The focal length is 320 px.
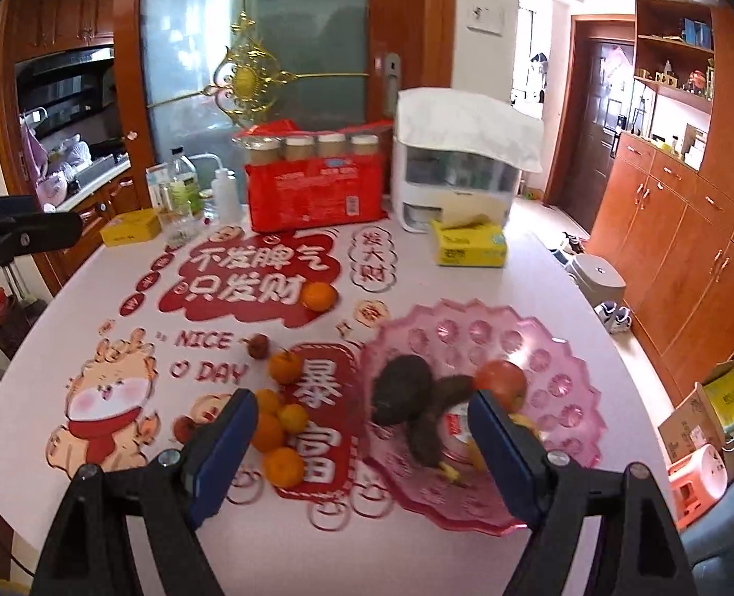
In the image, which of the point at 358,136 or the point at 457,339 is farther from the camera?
the point at 358,136

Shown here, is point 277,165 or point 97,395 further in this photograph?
point 277,165

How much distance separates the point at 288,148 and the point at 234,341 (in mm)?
387

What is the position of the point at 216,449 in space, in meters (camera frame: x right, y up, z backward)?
(-0.040, -0.040, -0.071)

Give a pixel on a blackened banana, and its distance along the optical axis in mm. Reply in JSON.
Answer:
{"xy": [414, 400], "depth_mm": 273}

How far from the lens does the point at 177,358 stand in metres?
0.383

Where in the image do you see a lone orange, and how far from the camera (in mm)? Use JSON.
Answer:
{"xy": [319, 296], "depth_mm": 446}

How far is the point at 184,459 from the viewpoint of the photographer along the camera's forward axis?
0.212 feet

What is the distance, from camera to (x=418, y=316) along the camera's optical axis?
14.59 inches

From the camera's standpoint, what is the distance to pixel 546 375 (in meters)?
0.331

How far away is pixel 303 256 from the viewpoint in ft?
1.902

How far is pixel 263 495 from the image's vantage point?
0.846 ft

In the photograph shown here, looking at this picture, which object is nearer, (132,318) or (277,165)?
(132,318)

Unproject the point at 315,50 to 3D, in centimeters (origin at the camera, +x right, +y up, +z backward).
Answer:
(-11.7, 57.9, -56.5)

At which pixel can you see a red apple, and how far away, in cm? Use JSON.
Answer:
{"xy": [502, 380], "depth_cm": 30.4}

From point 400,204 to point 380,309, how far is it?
0.252m

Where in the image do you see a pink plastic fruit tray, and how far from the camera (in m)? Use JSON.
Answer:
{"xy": [465, 323], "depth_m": 0.381}

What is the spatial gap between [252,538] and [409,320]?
0.964ft

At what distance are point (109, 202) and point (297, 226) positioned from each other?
153.5cm

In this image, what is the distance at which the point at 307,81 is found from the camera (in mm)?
614

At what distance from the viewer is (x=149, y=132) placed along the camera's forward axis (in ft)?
2.050
